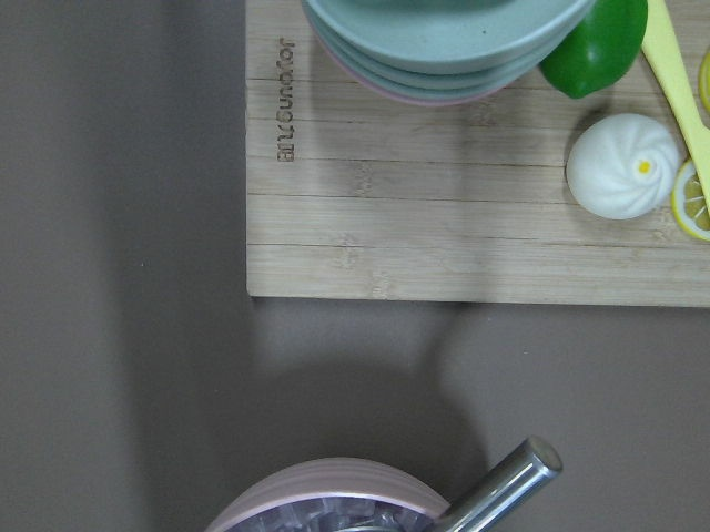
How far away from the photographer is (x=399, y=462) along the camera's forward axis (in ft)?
1.16

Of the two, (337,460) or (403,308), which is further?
(403,308)

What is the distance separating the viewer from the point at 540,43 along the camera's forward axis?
0.645 ft

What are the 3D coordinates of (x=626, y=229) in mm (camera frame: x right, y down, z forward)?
(167, -21, 317)

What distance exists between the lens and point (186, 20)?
1.007 feet

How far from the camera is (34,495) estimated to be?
1.175 ft

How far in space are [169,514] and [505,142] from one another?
33.8 centimetres

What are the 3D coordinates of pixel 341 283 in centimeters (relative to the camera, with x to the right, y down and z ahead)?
(-1.0, 1.2, 32.1)

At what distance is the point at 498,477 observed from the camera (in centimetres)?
22.6

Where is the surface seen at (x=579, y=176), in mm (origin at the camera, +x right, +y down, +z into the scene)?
(127, -50, 292)

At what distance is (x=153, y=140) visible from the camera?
1.044ft

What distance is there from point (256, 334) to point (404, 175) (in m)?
0.14

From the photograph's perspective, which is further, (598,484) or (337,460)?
(598,484)

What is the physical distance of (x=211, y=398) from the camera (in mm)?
346

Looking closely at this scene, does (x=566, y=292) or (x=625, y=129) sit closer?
(x=625, y=129)

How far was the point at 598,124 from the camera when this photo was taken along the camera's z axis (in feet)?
0.95

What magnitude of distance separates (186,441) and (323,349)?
11.5 cm

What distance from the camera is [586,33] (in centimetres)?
25.4

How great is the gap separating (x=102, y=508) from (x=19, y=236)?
19.6 centimetres

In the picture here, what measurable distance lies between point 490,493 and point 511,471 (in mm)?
15

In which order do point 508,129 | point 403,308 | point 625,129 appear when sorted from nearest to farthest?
point 625,129
point 508,129
point 403,308

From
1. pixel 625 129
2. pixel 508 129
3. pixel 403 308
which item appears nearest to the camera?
pixel 625 129

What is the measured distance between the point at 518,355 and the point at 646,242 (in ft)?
0.35
